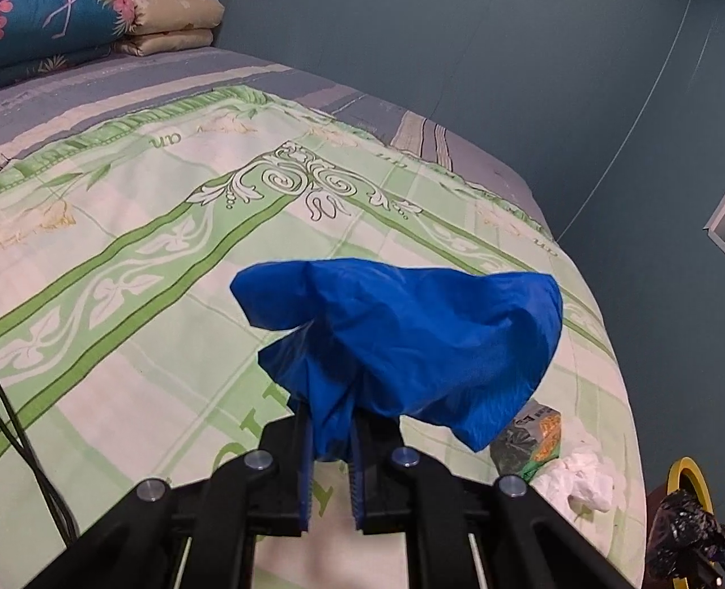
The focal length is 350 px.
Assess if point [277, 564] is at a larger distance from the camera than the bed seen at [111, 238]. no
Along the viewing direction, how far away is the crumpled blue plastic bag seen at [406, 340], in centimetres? 8.6 centimetres
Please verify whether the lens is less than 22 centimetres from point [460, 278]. yes
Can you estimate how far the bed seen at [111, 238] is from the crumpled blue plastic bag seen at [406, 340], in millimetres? 310 millimetres
